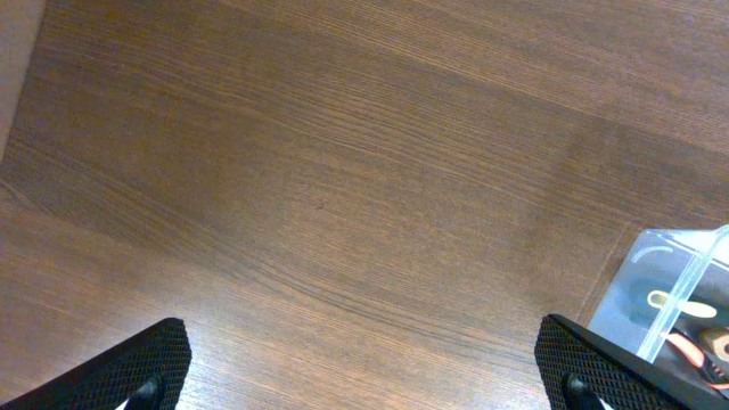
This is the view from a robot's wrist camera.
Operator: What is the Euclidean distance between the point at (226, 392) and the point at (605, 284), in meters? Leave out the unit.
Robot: 0.412
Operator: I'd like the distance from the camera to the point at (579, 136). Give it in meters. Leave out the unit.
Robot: 0.369
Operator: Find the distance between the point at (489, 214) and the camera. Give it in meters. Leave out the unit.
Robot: 0.376
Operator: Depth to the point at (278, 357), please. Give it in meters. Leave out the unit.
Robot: 0.393
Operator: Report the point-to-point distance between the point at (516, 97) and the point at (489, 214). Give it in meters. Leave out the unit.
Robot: 0.122
